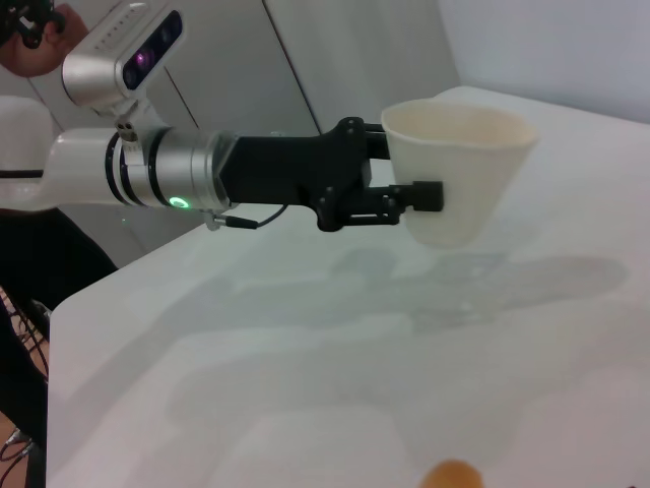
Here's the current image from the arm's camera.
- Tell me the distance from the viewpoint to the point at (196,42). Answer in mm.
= 1433
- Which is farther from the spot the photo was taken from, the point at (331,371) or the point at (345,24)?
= point at (345,24)
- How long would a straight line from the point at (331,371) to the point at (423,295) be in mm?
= 95
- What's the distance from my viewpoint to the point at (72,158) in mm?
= 400
